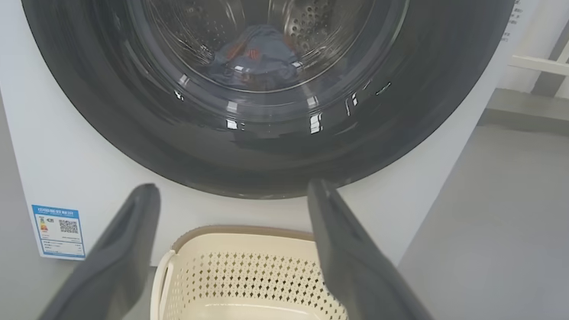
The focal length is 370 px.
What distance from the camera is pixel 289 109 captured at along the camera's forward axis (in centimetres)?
47.4

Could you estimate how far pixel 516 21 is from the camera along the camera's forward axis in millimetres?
433

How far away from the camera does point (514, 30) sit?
43.8 centimetres

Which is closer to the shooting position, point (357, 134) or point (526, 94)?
point (357, 134)

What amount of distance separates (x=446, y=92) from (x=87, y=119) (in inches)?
16.19

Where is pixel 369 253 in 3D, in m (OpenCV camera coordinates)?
(0.017, 0.019, 0.078)

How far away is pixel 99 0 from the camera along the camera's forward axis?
356mm

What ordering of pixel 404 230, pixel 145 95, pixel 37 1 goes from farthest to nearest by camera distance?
1. pixel 404 230
2. pixel 145 95
3. pixel 37 1

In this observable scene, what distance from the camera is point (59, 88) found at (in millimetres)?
411

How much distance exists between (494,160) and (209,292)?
41.58 inches

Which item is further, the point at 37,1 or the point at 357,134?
the point at 357,134

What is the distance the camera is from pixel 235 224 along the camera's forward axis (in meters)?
0.565

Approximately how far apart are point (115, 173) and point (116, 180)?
0.012m

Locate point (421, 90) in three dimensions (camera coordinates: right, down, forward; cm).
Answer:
(15.6, -7.8, 43.4)

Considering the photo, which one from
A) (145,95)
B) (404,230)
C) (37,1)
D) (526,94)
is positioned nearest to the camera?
(37,1)

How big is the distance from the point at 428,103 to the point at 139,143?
34.1cm

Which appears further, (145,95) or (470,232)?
(470,232)

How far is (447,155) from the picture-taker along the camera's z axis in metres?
0.530

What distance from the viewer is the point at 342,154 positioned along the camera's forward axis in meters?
0.466

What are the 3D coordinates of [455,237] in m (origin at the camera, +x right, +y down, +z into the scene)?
(0.390, 0.177, 0.886)

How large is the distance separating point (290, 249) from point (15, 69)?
446mm

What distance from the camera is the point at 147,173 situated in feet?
1.630

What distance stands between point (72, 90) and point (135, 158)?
4.20 inches
